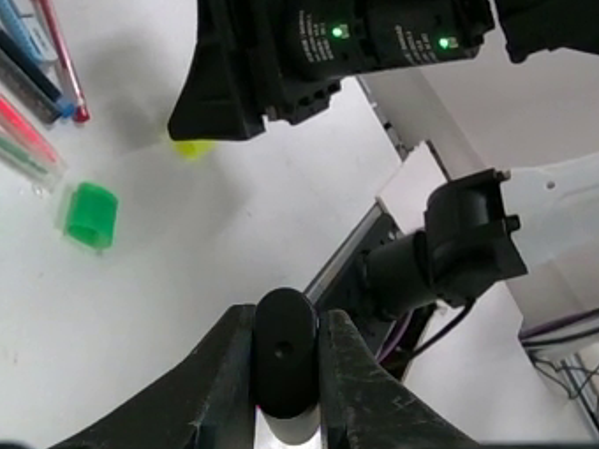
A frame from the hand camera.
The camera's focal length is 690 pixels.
Looking at this photo, would you say point (464, 110) is nearer to the camera than point (256, 284)? True or false? Answer: false
Camera distance of point (339, 242) (cm)? Reply in plain English. Answer: Point (339, 242) is at a depth of 61.3cm.
Give the 3D distance separating point (584, 129) and point (9, 243). (Unit: cm) Reply in plain English. Answer: The direct distance between point (584, 129) and point (9, 243) works out to 67.7cm.
How far off is point (464, 110) from point (339, 242) (cm)? Reply in plain English. Answer: Between point (339, 242) and point (464, 110), the distance is 32.3cm.
Estimate how far from the lens point (478, 368) is. (Unit: cm) Reply in plain English. Answer: Judging by eye, point (478, 368) is 73.5cm from the camera.
